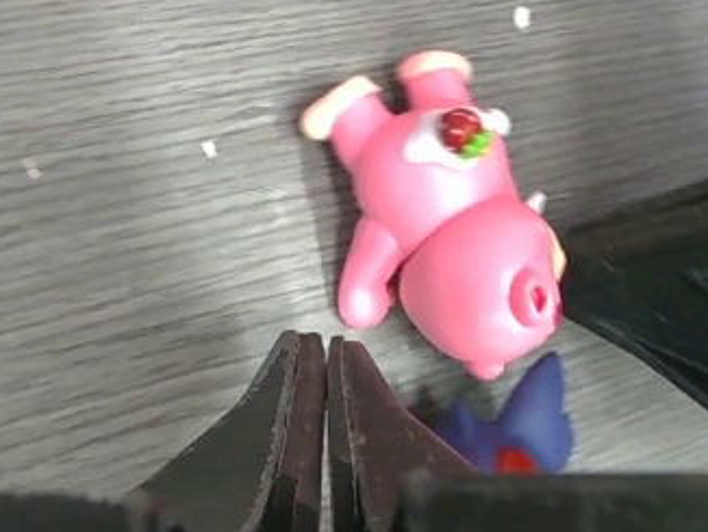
### Kindly provide the distance between the red-yellow-purple toy at (522,426) and the pink bear-like toy at (448,220). Use a full sentence.
The red-yellow-purple toy at (522,426) and the pink bear-like toy at (448,220) sit about 45 millimeters from each other.

### Give me the depth of the red-yellow-purple toy at (522,426). Use a full sentence.
Seen from the camera, the red-yellow-purple toy at (522,426) lies at a depth of 173 millimeters.

### Estimate the real-world distance between the point at (604,64) and the point at (279,79). Reply in plain English.
Straight-line distance, the point at (604,64) to the point at (279,79): 82 millimeters.

### What distance is the point at (513,161) from the camera at? Use a full sentence.
In camera coordinates, the point at (513,161) has a depth of 198 millimeters.

### Tell me if the pink bear-like toy at (448,220) is farther away than the point at (531,355).
no

